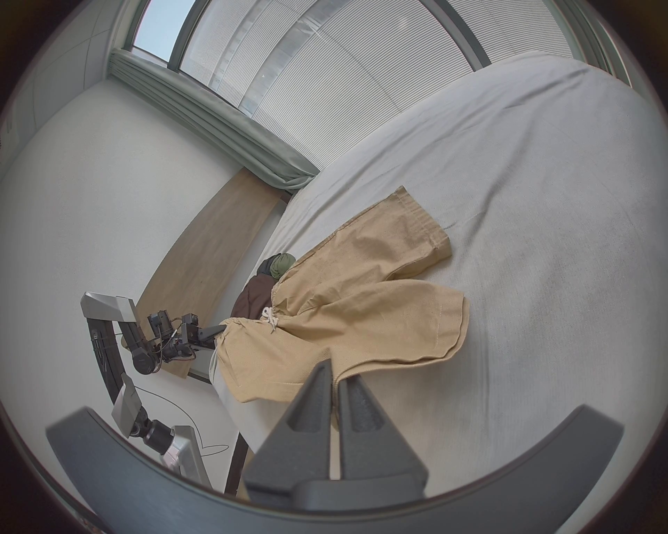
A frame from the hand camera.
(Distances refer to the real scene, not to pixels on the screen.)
The vector from the point at (383, 194) to the point at (298, 153) has a length of 42.7 in.
Along the viewing axis, the point at (347, 118) lies beyond the point at (404, 129) by 15.6 in.
In camera coordinates, the point at (168, 268) has a depth of 30.3 in.
The point at (298, 153) has a depth from the camera of 47.0 in.
The range from the camera to the point at (174, 265) is 31.2 in.
